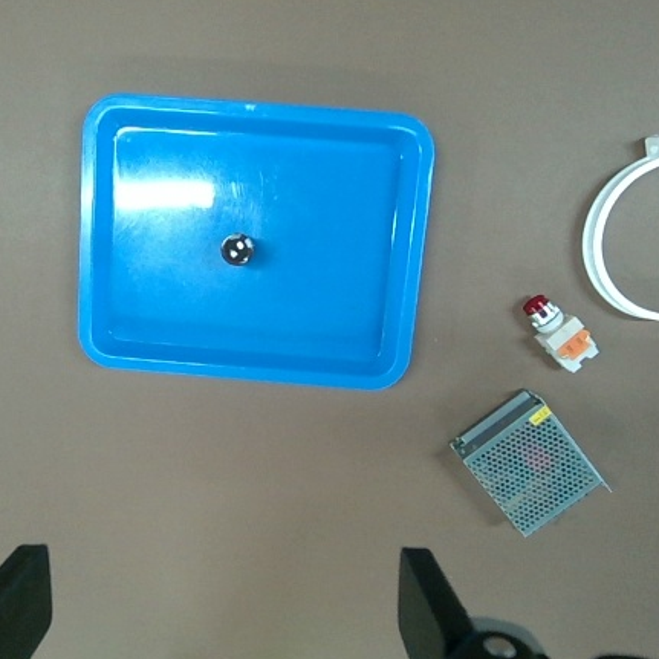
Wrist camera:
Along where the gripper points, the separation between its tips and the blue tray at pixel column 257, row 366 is 43.8 centimeters.
